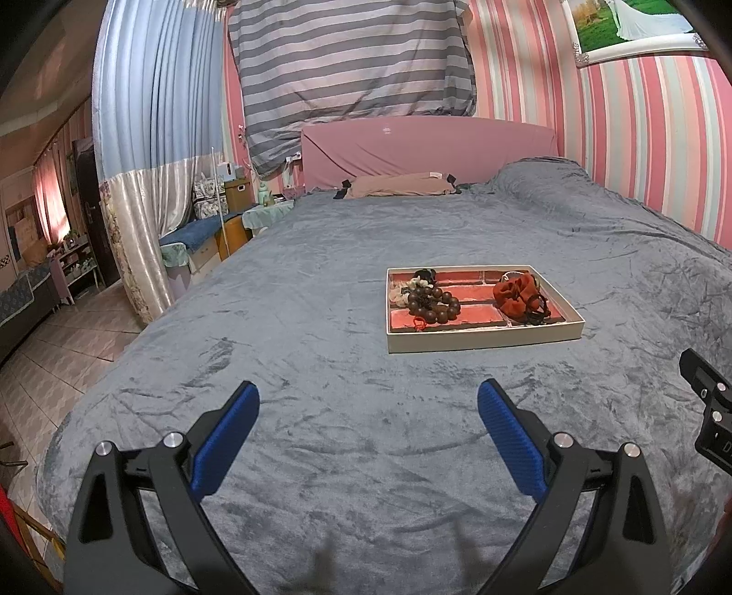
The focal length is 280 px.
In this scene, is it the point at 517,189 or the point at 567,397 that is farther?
the point at 517,189

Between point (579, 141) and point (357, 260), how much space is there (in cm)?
191.9

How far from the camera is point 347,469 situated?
0.25m

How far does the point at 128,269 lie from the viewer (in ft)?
3.40

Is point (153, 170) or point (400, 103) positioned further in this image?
point (400, 103)

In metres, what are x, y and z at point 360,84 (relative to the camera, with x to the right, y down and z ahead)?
(-0.047, -1.539, 1.581)

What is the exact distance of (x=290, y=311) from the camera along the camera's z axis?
1.740ft

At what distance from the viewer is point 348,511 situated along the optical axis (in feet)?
0.67

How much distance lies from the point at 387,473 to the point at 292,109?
2235 mm

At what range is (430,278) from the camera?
0.55 metres

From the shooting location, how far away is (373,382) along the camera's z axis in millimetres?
355

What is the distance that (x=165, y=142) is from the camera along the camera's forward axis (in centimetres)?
131.0

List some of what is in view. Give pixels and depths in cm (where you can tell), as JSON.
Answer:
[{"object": "shallow beige tray", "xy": [485, 338], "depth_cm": 37.6}, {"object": "tan pillow", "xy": [403, 186], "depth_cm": 169.8}, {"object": "pink headboard", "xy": [426, 147], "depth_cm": 175.8}, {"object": "red scrunchie", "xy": [515, 293], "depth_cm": 44.5}, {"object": "tiled floor", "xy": [60, 339]}, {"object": "brown bead bracelet", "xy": [435, 308]}]

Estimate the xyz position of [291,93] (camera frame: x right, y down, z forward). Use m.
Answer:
(-0.558, -1.526, 1.613)

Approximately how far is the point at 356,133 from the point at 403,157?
38.6 centimetres

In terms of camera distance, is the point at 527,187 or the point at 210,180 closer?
the point at 527,187

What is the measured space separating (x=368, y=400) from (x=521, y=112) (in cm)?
237.7

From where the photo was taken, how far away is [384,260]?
0.72 m
